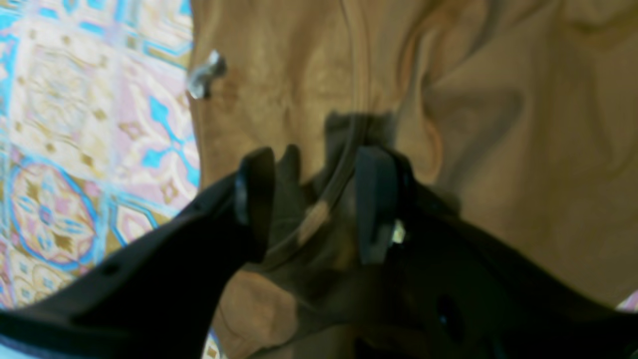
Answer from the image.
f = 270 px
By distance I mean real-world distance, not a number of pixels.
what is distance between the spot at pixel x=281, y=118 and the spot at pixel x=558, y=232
Just about 0.167 meters.
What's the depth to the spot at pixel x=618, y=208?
Looks like 0.140 meters.
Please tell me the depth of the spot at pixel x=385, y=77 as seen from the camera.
Close to 0.147 meters.
